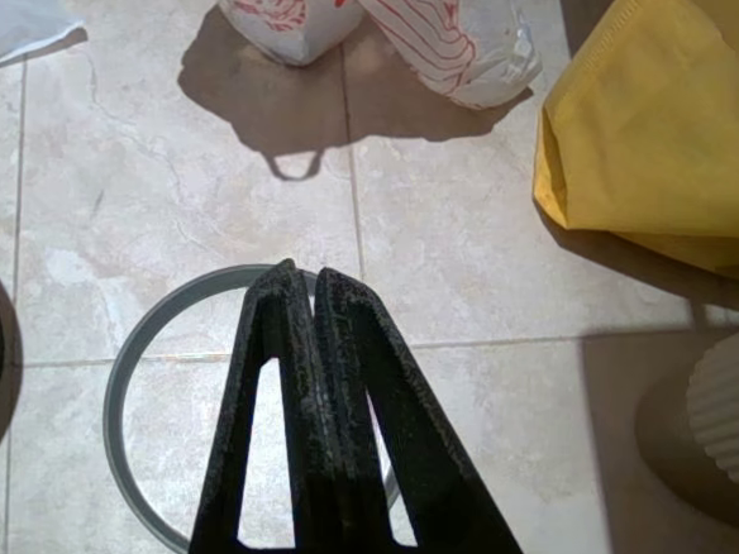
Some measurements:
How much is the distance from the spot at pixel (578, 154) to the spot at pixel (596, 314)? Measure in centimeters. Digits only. 13.6
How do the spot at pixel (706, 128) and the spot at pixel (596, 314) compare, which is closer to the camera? spot at pixel (706, 128)
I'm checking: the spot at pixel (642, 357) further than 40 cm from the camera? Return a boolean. true
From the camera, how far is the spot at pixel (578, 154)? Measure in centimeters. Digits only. 68.6
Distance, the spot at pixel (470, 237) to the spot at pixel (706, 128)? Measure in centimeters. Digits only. 21.0
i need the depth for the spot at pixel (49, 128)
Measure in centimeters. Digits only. 71.7
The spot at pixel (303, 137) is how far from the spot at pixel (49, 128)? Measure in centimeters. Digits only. 23.1
